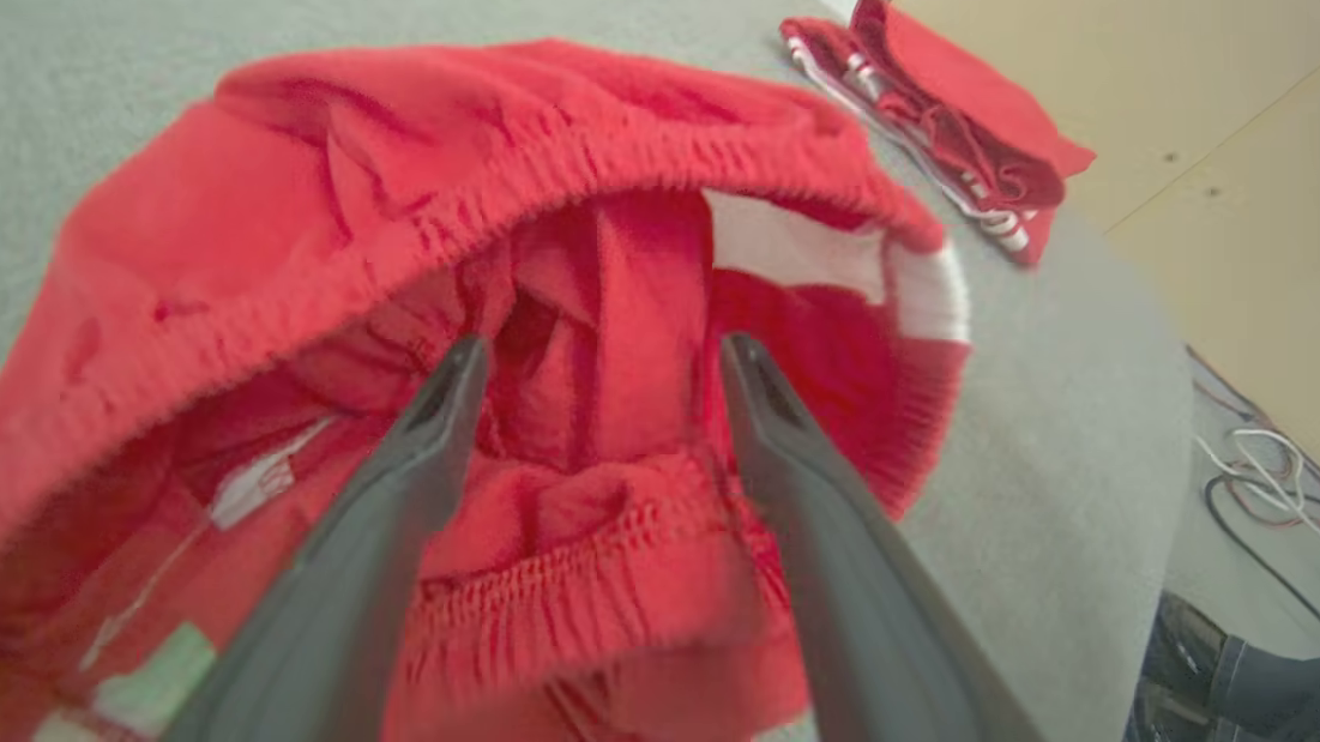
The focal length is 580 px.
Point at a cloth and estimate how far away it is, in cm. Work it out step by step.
Pixel: (887, 66)
Edges: (909, 143), (981, 63)
Size in pixels = √((981 - 909)² + (143 - 63)²) = 108 px
Real size ≈ 5.8 cm
Depth = focal length × real size / size in pixels = 580 × 5.8 / 108 = 31.1 cm
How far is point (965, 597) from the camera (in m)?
0.194
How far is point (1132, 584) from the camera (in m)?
0.232
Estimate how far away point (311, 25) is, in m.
0.225
